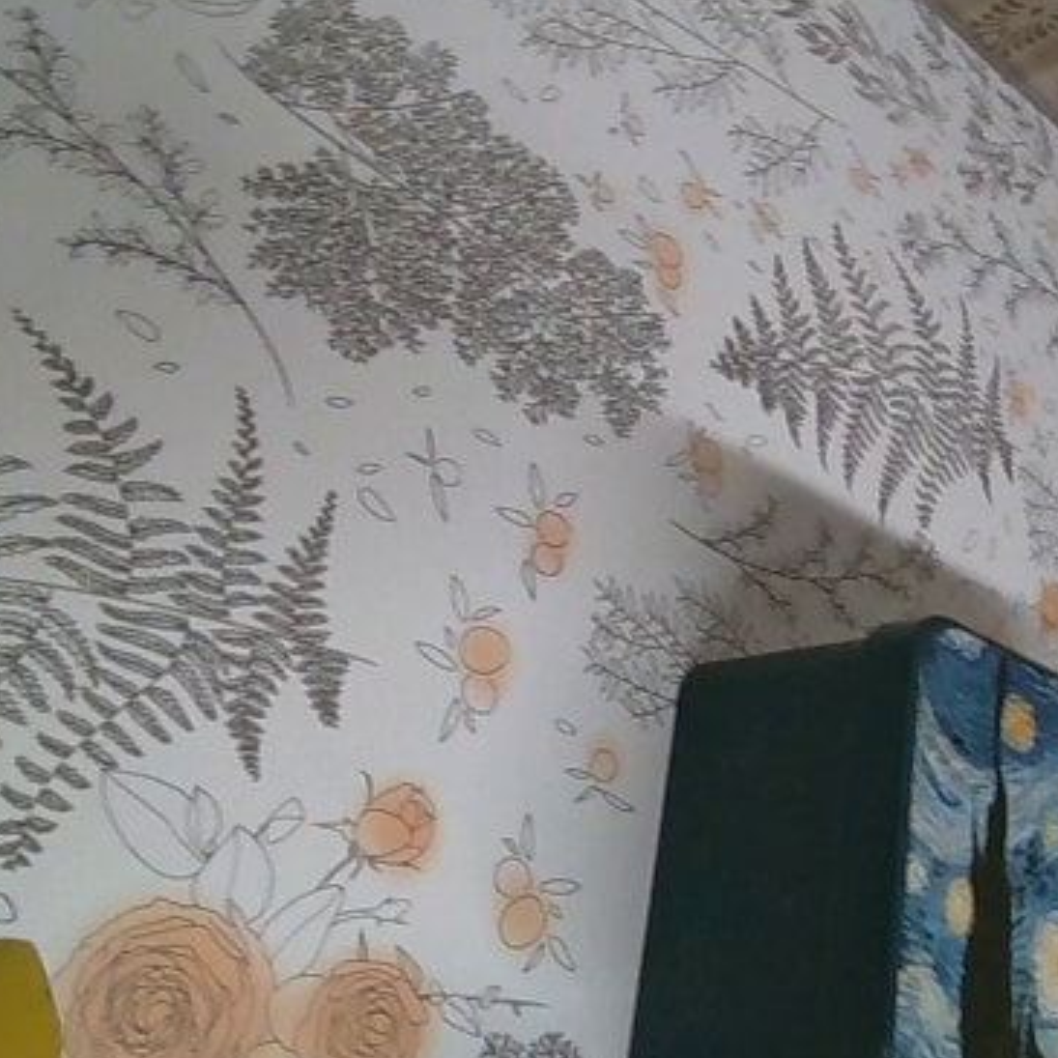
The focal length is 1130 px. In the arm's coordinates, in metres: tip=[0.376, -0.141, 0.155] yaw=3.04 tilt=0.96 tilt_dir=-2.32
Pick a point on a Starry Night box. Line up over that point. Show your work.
Starry Night box: at (940, 871)
Where the gripper would land: (97, 927)
Gap right in the image ≈ 0.141 m
Gap up in the image ≈ 0.007 m
Image right, in the arm's axes = (cos(yaw), sin(yaw)) = (cos(3.04), sin(3.04)) = (-0.995, 0.101)
Image up, in the arm's axes = (-sin(yaw), cos(yaw)) = (-0.101, -0.995)
Move = gap right · image right + gap up · image up = 0.141 · (-0.995, 0.101) + 0.007 · (-0.101, -0.995) = (-0.141, 0.007) m
New position = tip + move = (0.376, -0.141) + (-0.141, 0.007) = (0.235, -0.134) m
Length of the move = √((-0.141)² + 0.007²) = 0.141 m
Already lined up (within 0.02 m)? 0.141 ≥ 0.02, so no
